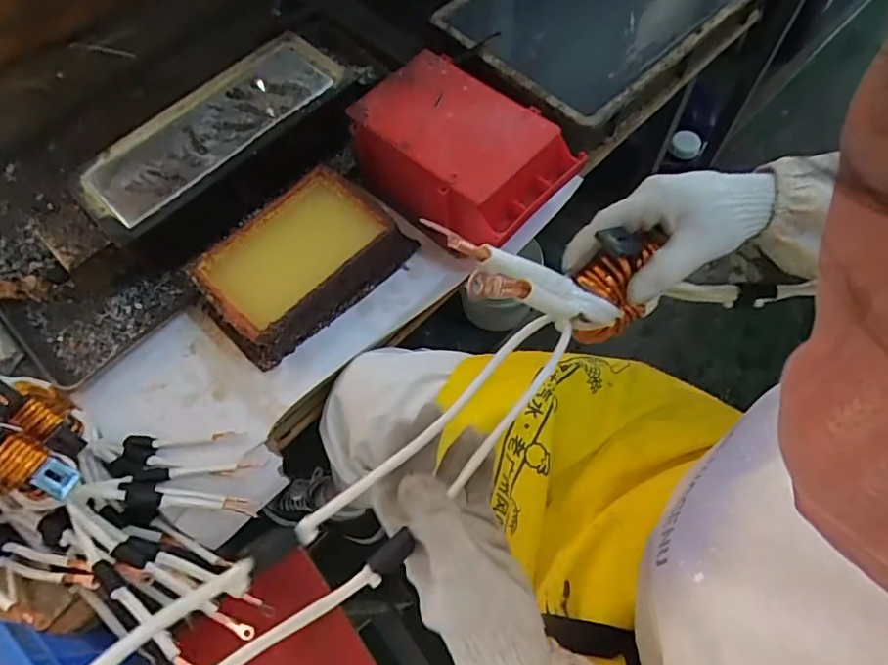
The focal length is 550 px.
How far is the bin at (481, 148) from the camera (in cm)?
62.5
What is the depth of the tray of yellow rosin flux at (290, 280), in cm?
62.1
